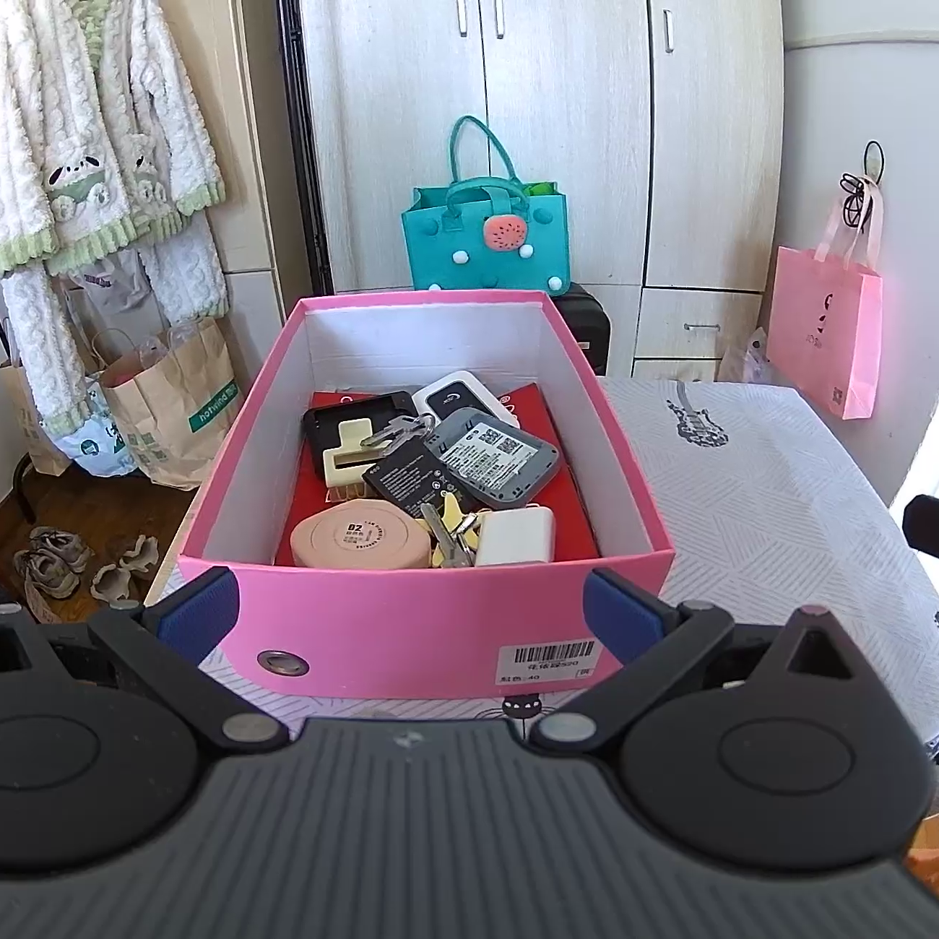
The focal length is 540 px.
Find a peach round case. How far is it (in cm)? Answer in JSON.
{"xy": [351, 539], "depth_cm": 30.5}
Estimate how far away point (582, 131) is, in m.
0.925
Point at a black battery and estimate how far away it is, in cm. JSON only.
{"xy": [409, 477], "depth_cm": 35.5}
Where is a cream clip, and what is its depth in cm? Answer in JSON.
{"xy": [351, 452], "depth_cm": 38.1}
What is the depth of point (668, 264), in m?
1.079
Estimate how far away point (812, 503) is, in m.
0.347
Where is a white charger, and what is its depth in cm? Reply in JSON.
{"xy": [517, 535], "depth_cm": 29.2}
